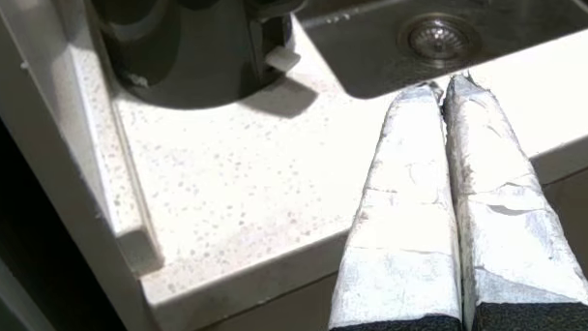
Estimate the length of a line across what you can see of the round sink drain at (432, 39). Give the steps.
Physical span ~ 11.2 cm
Endpoints: (398, 39), (479, 39)
Apparent span = 479 - 398 = 81 px
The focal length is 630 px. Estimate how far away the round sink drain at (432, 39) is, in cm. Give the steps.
Distance = focal length * physical span / apparent span = 630 * 11.2 / 81 = 87.1 cm
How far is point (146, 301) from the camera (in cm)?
35.1
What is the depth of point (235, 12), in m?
0.41
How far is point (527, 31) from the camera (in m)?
0.90
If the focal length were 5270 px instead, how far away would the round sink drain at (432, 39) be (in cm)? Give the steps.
Distance = focal length * physical span / apparent span = 5270 * 11.2 / 81 = 728.7 cm
